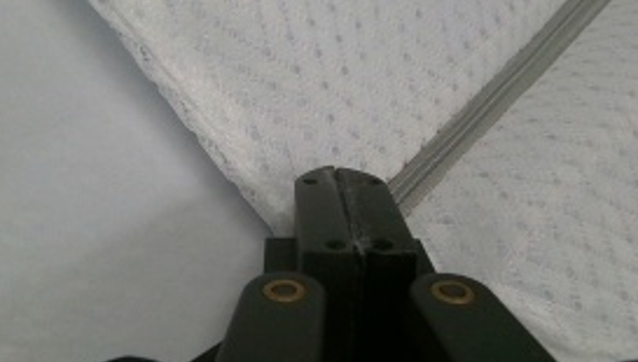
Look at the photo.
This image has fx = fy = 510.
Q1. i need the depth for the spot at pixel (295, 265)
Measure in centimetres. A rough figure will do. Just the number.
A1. 8

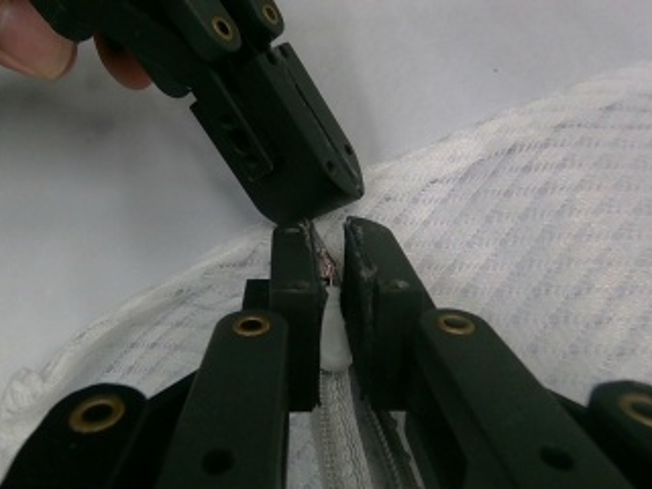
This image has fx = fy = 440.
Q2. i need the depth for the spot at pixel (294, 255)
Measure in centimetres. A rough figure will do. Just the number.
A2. 8

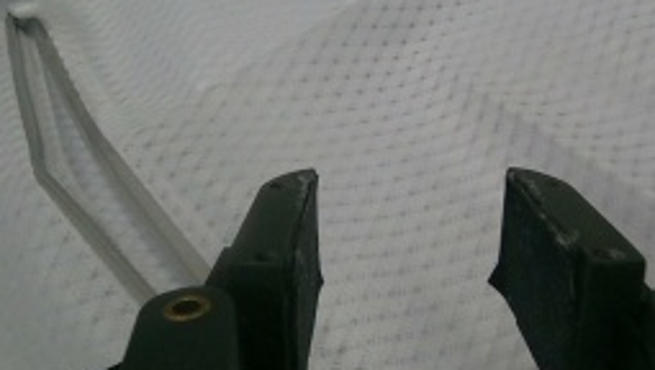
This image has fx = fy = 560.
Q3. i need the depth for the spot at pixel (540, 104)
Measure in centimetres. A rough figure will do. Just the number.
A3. 18

